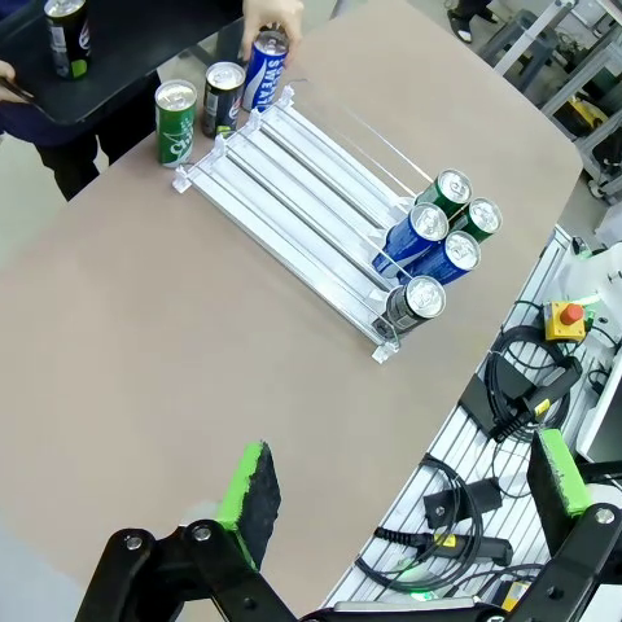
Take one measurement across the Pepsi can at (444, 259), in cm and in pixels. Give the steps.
Real span ≈ 4.6 cm
Edges: (435, 248), (458, 277)
Span in pixels = √((458 - 435)² + (277 - 248)²) = 37 px
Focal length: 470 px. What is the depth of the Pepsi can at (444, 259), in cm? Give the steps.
Distance = focal length × real span / span in pixels = 470 × 4.6 / 37 = 58.4 cm
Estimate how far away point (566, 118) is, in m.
2.246
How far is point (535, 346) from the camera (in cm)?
93.6
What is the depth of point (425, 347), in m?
0.666
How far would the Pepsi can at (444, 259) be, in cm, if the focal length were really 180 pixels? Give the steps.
Distance = focal length × real span / span in pixels = 180 × 4.6 / 37 = 22.4 cm
